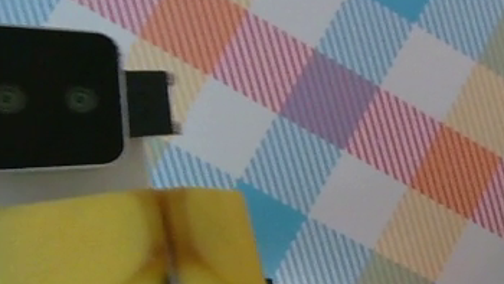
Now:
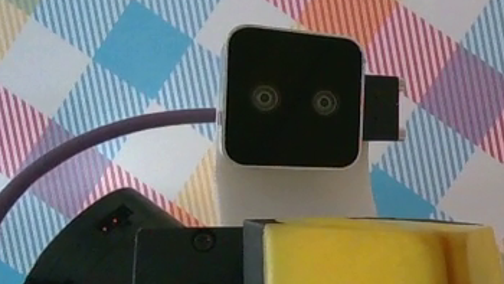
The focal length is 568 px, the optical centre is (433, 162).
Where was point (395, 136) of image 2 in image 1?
[170, 129]
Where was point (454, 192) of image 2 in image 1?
[324, 198]
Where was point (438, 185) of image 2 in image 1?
[307, 192]
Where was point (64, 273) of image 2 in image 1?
moved
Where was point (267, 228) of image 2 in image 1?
moved
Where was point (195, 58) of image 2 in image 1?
hidden
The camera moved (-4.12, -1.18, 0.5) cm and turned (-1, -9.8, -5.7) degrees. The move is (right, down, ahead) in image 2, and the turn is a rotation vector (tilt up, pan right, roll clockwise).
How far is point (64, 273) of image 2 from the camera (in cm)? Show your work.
In image 1: it moved, so can't triangulate
Depth ≈ 21.0 cm
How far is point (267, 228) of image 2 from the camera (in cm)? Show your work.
In image 1: it moved, so can't triangulate
Depth ≈ 10.6 cm
